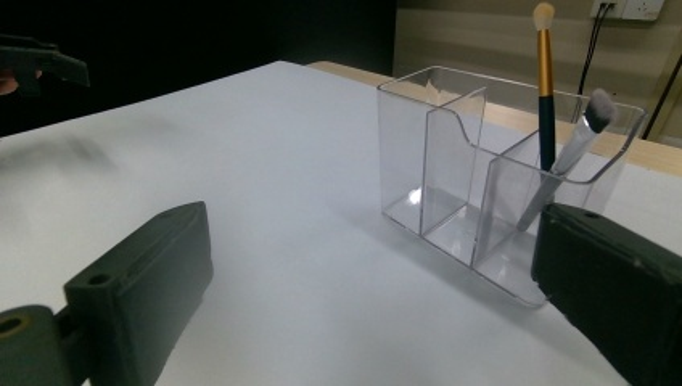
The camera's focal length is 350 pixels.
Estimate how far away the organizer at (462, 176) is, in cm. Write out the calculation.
Physical span ≈ 11.5 cm
Edge pixels: (475, 270), (515, 83)
Apparent span = √((515 − 475)² + (270 − 83)²) = 191 px
Depth = focal length × physical span ÷ apparent span = 350 × 11.5 ÷ 191 = 21.1 cm
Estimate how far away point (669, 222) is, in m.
0.238
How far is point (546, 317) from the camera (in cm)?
18.9
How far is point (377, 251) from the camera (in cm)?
24.1
